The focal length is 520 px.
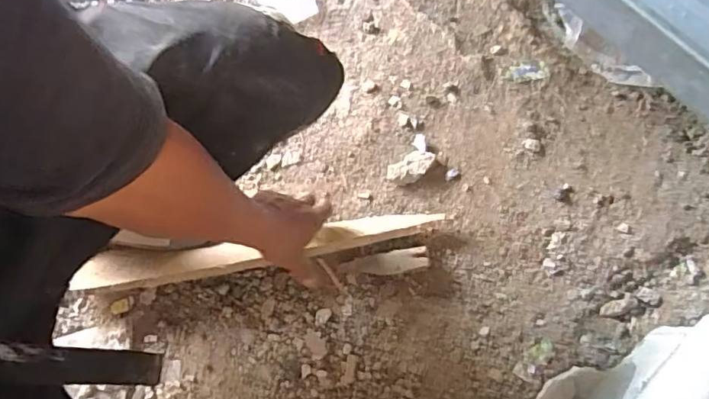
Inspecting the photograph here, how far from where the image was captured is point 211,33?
38.2cm

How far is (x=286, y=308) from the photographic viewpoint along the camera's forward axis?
64.1 centimetres

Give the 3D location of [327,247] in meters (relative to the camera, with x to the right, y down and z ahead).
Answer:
(-0.033, 0.057, 0.627)

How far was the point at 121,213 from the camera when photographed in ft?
1.128

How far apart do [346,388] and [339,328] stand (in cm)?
6.7

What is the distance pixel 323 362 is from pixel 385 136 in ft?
0.961

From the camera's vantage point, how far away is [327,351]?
2.045 ft

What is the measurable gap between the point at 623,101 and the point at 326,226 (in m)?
0.420

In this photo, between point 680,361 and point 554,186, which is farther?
point 554,186

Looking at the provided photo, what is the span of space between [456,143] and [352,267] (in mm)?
208

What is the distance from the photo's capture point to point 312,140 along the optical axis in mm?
704

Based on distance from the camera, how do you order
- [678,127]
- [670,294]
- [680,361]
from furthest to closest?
[678,127]
[670,294]
[680,361]

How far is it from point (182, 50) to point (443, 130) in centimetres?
38.7

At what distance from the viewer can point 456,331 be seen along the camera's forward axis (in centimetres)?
62.0

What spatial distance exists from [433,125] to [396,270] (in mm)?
197

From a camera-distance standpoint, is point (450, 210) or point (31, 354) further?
point (450, 210)

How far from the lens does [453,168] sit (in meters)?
0.662

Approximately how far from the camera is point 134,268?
63.7cm

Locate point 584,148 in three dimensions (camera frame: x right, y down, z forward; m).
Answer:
(0.291, -0.065, 0.653)

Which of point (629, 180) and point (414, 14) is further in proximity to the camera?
point (414, 14)

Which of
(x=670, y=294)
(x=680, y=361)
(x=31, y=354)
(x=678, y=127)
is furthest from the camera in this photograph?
(x=678, y=127)

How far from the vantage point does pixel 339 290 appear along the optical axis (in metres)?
0.645

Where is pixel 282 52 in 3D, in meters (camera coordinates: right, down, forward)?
(-0.055, -0.113, 0.395)
